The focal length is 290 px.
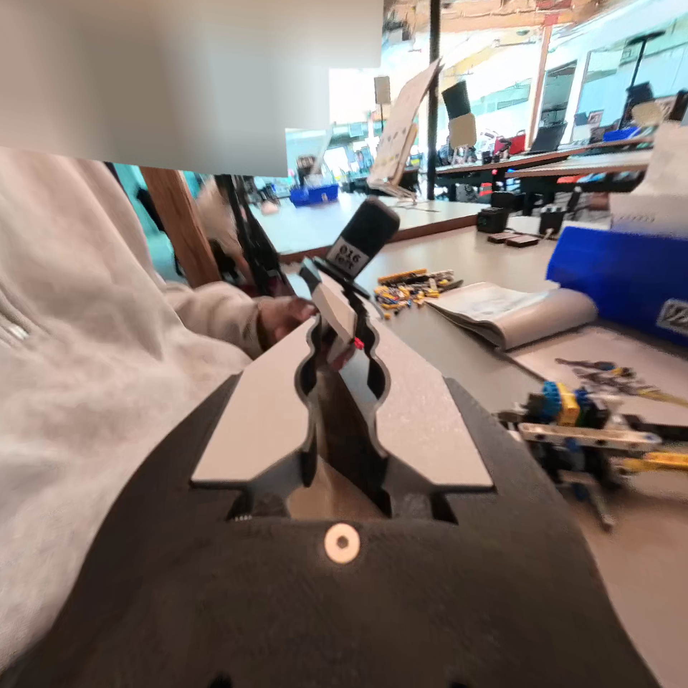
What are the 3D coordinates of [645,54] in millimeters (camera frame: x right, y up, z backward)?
(4359, 4188, -4173)

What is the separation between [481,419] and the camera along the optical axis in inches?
3.10

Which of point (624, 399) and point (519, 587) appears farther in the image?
point (624, 399)

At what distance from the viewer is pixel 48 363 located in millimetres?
147

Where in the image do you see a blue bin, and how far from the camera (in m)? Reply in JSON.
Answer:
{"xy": [625, 268], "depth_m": 0.313}

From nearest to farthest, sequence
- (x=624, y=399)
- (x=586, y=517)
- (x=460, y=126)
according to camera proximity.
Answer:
(x=586, y=517)
(x=624, y=399)
(x=460, y=126)

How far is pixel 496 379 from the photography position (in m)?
0.289

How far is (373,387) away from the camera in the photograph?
0.111 m

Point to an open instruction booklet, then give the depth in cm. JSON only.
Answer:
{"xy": [502, 313], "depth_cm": 34.6}

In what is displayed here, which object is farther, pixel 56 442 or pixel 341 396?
pixel 341 396

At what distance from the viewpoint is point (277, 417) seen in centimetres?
7.9

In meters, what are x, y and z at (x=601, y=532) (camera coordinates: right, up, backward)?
(0.150, -0.110, -0.168)

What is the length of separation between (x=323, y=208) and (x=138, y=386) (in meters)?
1.701

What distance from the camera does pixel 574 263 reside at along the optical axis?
36.2 cm

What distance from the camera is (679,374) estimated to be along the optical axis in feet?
0.848

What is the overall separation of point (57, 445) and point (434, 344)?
1.094 feet

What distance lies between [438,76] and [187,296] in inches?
65.99

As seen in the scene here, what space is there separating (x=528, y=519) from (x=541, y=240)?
784 millimetres

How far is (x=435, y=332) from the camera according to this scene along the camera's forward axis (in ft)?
1.250
